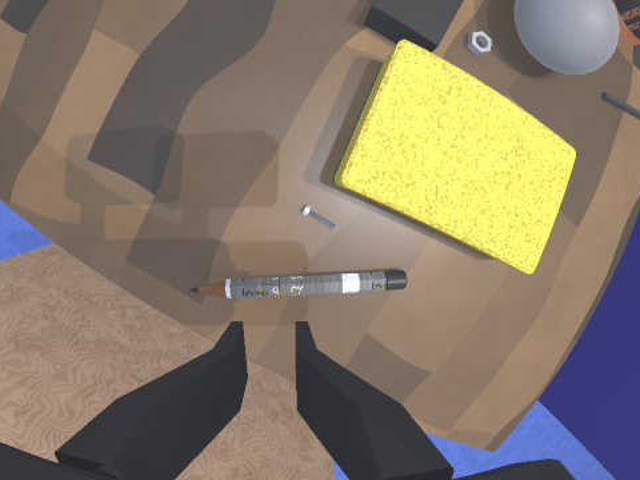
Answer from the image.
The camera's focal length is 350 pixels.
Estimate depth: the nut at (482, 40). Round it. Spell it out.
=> seventeen centimetres
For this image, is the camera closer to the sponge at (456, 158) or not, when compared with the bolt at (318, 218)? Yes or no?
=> yes
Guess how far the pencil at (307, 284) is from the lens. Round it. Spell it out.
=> eighteen centimetres
